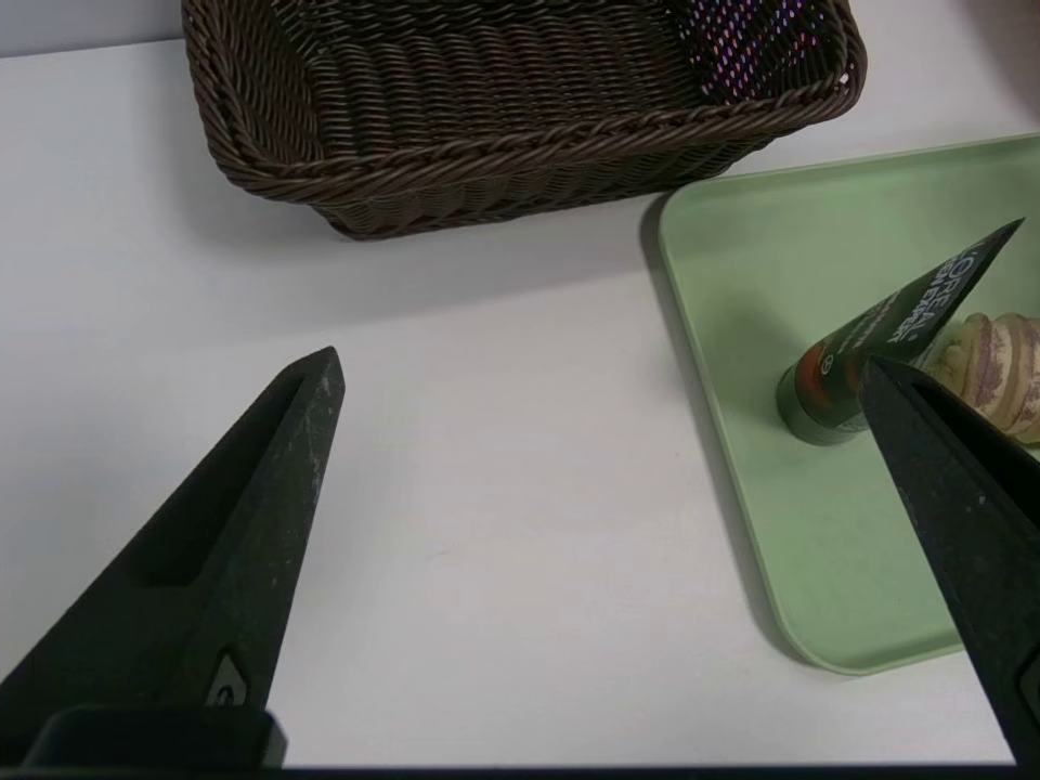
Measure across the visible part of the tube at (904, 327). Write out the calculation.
Actual size: about 13.4 cm
Edge pixels: (791, 431), (1022, 221)
Size in the image = sqrt((1022 - 791)^2 + (431 - 221)^2) = 312 px
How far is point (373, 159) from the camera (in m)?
0.284
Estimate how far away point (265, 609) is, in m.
0.089
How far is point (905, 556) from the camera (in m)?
0.339
